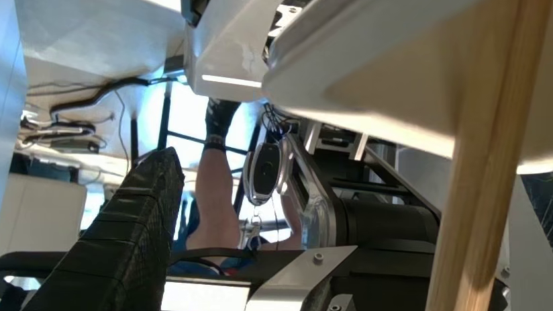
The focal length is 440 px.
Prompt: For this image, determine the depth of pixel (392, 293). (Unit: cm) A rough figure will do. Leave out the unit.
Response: 41

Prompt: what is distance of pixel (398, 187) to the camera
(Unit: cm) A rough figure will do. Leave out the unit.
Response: 62

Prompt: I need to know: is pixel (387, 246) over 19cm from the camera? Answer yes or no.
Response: yes

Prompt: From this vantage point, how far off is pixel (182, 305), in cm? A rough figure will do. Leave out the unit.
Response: 40

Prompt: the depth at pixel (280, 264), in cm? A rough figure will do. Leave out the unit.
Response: 41

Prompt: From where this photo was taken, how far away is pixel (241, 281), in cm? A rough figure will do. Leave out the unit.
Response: 39

